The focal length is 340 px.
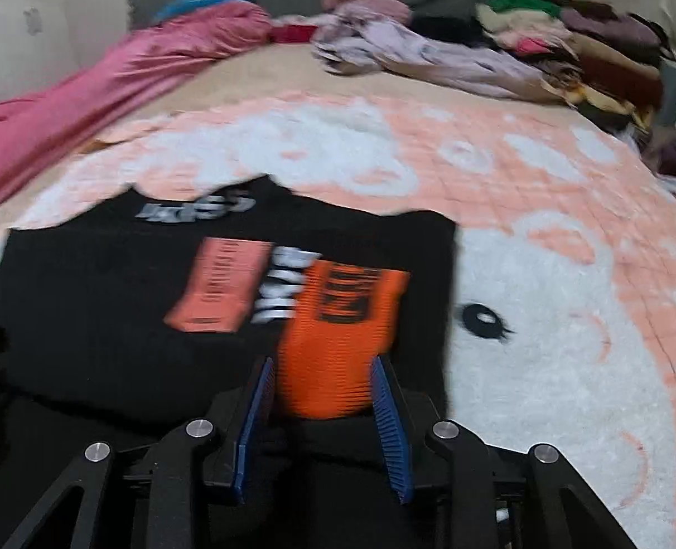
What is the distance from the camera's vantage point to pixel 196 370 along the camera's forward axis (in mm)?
145

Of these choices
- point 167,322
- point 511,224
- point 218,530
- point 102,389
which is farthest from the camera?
point 511,224

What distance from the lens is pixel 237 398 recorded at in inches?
3.54

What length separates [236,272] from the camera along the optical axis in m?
0.196

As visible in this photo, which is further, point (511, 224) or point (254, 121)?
point (254, 121)

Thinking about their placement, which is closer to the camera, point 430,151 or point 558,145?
point 430,151

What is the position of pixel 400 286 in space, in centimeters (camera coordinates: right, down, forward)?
(3.2, 0.6, 17.4)

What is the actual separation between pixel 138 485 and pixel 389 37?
0.961 m

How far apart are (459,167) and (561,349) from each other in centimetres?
22.1

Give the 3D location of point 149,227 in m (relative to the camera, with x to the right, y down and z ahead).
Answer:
(-0.146, -0.037, 0.237)

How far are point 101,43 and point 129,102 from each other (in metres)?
2.043

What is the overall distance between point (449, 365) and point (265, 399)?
10.9cm

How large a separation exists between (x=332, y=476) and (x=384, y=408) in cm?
5.3

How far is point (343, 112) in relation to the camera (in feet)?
1.440

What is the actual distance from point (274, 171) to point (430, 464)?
0.308 metres

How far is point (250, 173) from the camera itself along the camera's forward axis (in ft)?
1.065

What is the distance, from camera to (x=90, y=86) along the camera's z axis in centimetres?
53.8

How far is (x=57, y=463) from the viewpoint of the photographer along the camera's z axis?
0.109 m

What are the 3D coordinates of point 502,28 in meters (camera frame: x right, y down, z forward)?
(0.779, -1.133, 1.149)

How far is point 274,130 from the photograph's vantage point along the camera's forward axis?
0.404 meters

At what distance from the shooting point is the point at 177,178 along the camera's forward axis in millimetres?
327

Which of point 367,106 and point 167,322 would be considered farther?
point 367,106

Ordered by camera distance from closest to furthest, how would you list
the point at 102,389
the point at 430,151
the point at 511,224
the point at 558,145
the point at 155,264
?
the point at 102,389
the point at 155,264
the point at 511,224
the point at 430,151
the point at 558,145
